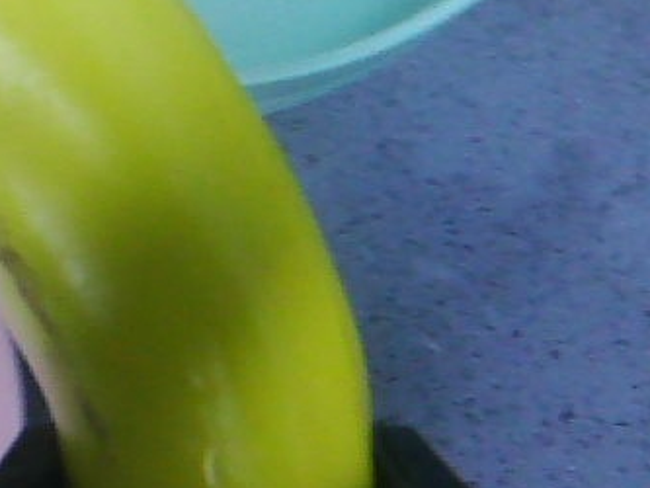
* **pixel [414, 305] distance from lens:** 27.8 centimeters
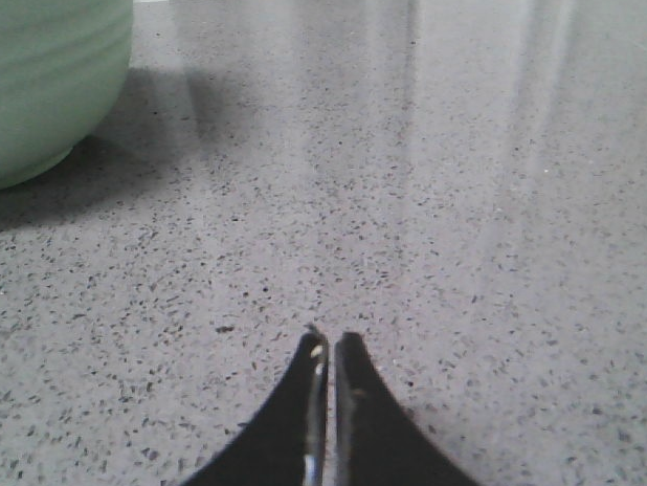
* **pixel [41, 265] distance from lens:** 21.4 centimeters
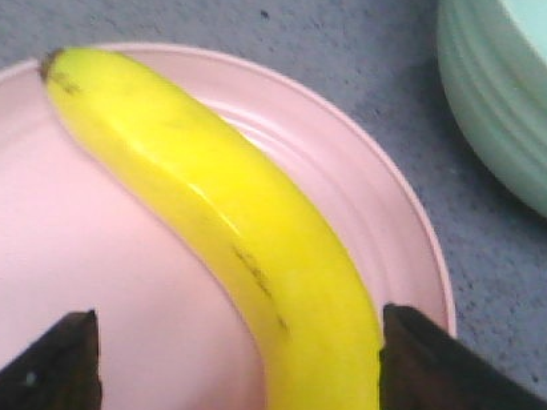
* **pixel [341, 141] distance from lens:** 25.4 centimeters
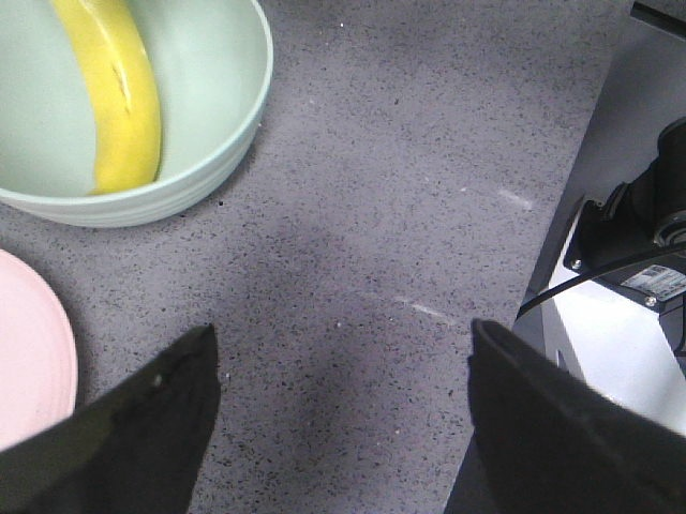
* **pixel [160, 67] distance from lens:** 39.0 centimeters
